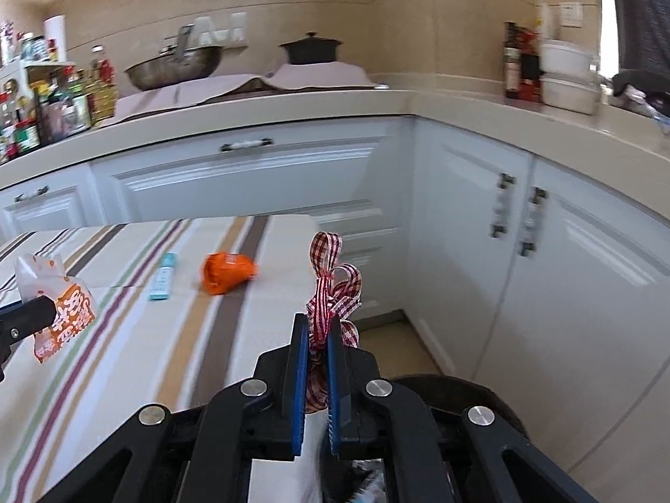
Input: Need to know the nearer one: the wok @ (x=174, y=68) or the dark round bin @ (x=459, y=389).
Output: The dark round bin
Input: Give an estimate of the overall length of the crumpled orange wrapper @ (x=227, y=273).
Output: ~0.063m
Input: In this picture, how far from the camera is the black pot @ (x=310, y=48)?
Output: ~0.864m
Input: How wide is the crumpled orange wrapper @ (x=227, y=273), so I know how far to open the claw?
Output: ~0.043m
Input: Which one is deeper in the image, the teal tube @ (x=162, y=278) or the red-and-white checked ribbon @ (x=336, y=283)?
Output: The teal tube
